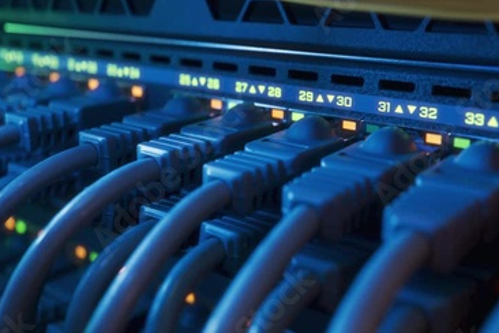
Question: Do you know how wide the blue plastic connector housing @ (356, 180) is in metres? Answer in JSON.
Answer: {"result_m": 0.010}

